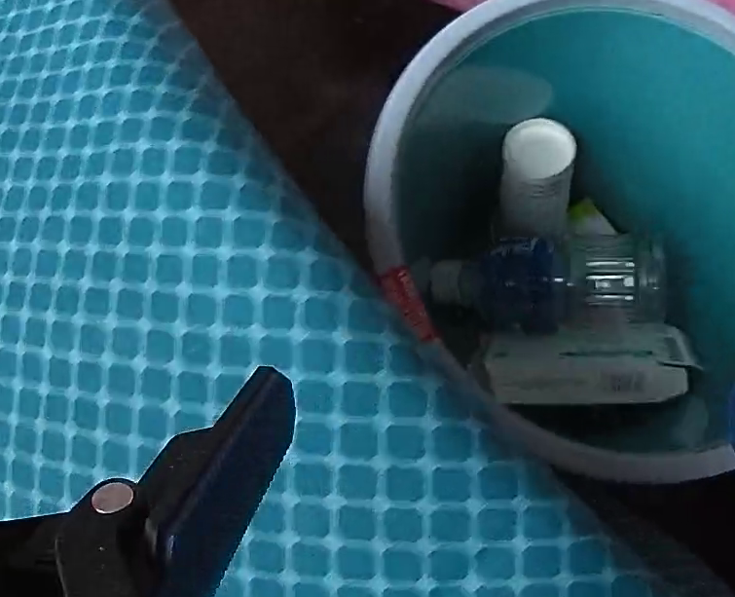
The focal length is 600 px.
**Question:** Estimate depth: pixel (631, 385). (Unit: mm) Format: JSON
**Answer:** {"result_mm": 329}

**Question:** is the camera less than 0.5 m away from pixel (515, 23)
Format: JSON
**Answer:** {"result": true}

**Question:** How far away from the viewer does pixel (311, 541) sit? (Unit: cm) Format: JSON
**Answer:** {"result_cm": 15.6}

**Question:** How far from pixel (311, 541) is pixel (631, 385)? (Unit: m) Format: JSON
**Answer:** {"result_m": 0.244}

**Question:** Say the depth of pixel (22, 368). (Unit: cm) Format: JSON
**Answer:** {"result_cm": 17.6}

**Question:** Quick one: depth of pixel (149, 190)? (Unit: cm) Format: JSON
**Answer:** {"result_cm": 18.3}

